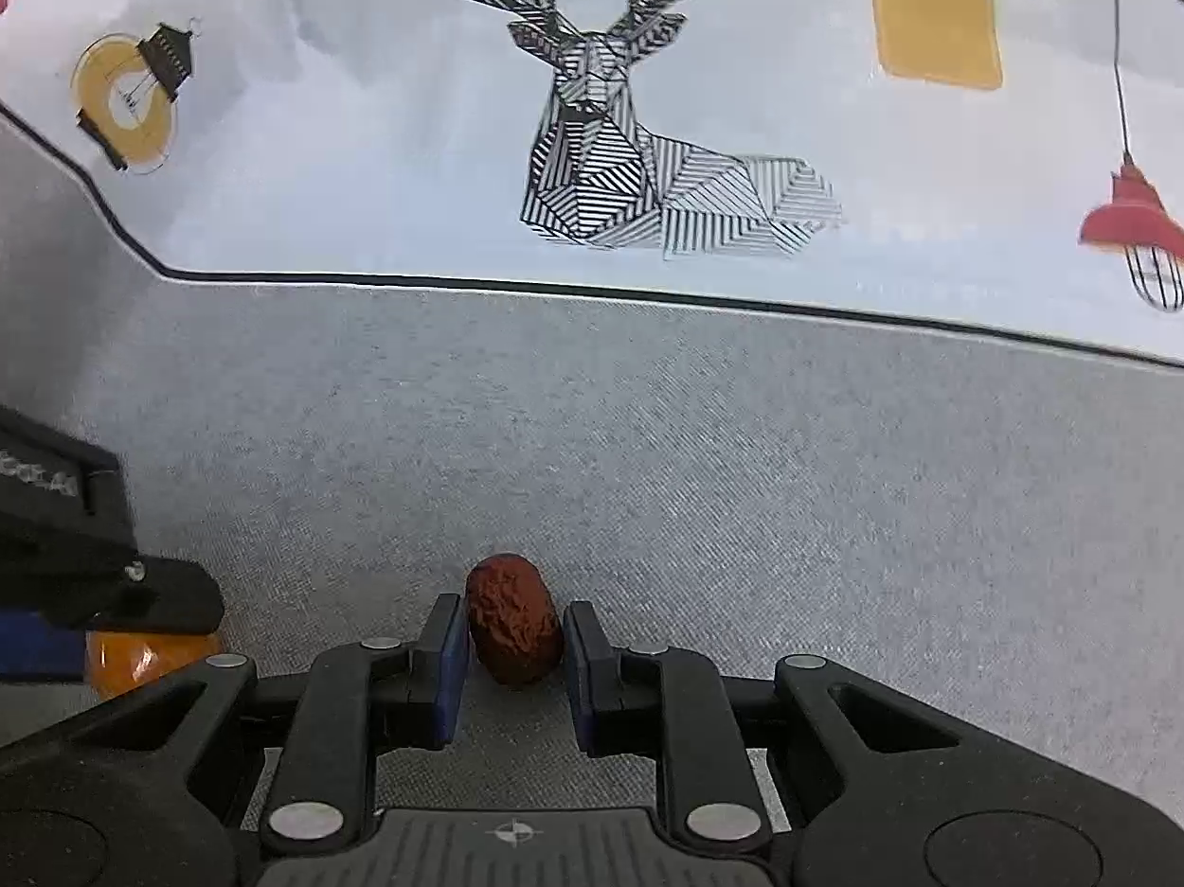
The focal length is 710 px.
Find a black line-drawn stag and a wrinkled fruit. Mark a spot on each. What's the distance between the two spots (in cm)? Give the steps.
Black line-drawn stag: pixel (618, 128), depth ≈ 27.1 cm
Wrinkled fruit: pixel (513, 619), depth ≈ 13.5 cm
Offset across the image ≈ 17.2 cm
Depth offset = 27.1 − 13.5 = 13.6 cm
Distance = √(offset across the image² + depth offset²) = √(17.2² + 13.6²) = 21.9 cm
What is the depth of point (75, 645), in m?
0.158
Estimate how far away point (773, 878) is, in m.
0.049
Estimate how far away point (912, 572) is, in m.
0.164
